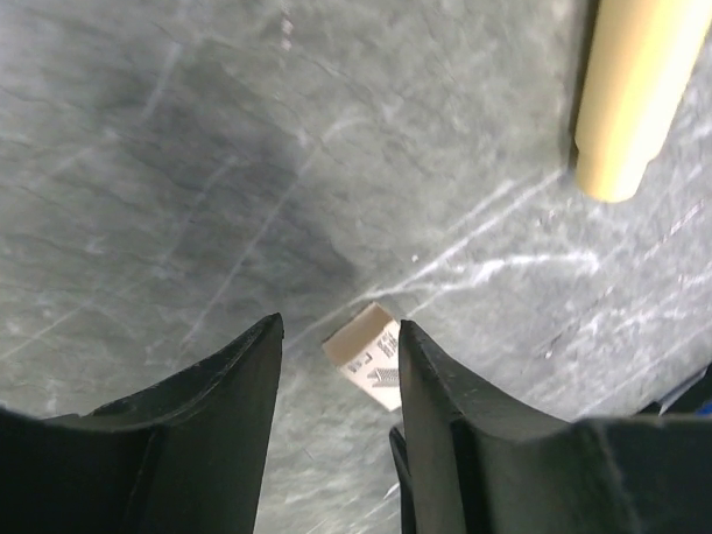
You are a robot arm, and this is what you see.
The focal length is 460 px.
Relative to the camera, is the tan staple box seen at <366, 360> nearer than the wooden handle seen at <634, 95>? Return a boolean.
Answer: False
Can you measure the tan staple box seen at <366, 360> to pixel <329, 372>? A rough figure will do.
Answer: Best guess: 1 inch.
Give the depth of pixel <107, 401> relative to the camera. A rough figure will do.
Answer: Close to 6 inches.
how far away is pixel <329, 372> from the camera in this shot
A rough figure will do.
Answer: Somewhere near 8 inches.
